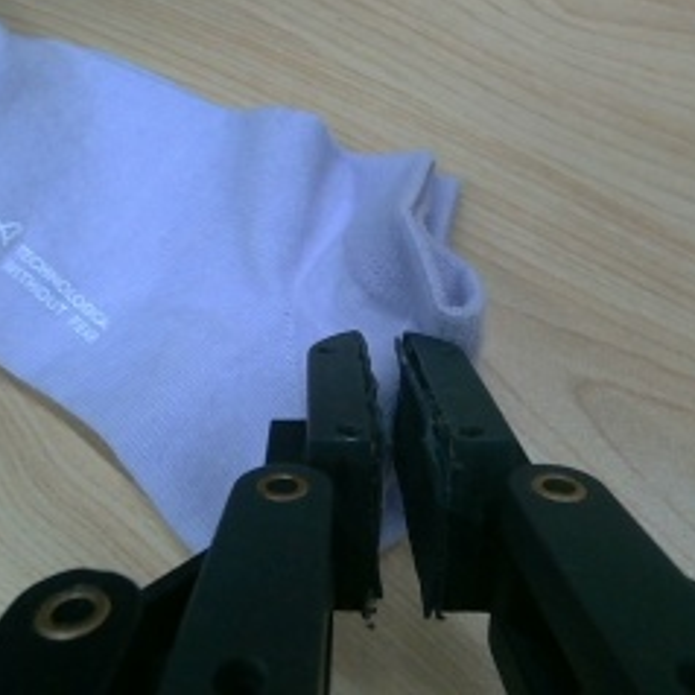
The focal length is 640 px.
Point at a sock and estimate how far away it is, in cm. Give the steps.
Pixel: (144, 235)
Endpoints: (21, 376), (261, 108)
Size in the image = √((261 - 21)² + (376 - 108)²) = 360 px
Actual size ≈ 8.0 cm
Distance from the camera = focal length × actual size / size in the image = 640 × 8.0 / 360 = 14.2 cm
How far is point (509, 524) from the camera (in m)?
0.067
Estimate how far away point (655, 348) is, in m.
0.130
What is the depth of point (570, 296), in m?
0.137
